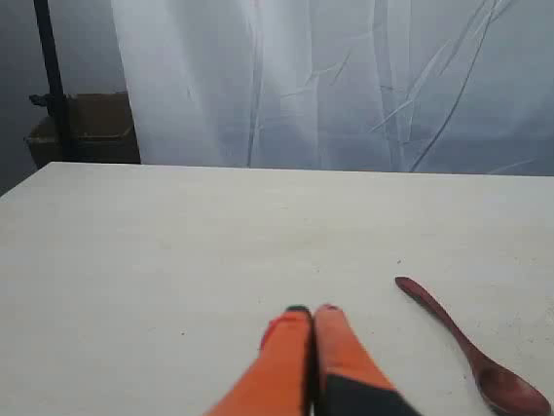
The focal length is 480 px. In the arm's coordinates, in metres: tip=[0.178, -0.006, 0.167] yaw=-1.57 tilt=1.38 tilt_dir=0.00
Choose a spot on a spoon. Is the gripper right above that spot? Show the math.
Spoon: pixel (477, 352)
Going straight down, the gripper lands: below the picture
Error right in the picture: about 0.128 m
Error up in the picture: about 0.173 m
Picture right, in the arm's axes = (cos(yaw), sin(yaw)) = (cos(-1.57), sin(-1.57)) = (0.001, -1.000)
Picture up, in the arm's axes = (-sin(yaw), cos(yaw)) = (1.000, 0.001)
Move = error right * picture right + error up * picture up = 0.128 * (0.001, -1.000) + 0.173 * (1.000, 0.001) = (0.173, -0.128) m
New position = tip + move = (0.178, -0.006) + (0.173, -0.128) = (0.351, -0.134) m
Length of the move = sqrt(0.173^2 + (-0.128)^2) = 0.215 m
Lined up (within 0.02 m)? 0.215 >= 0.02, so no
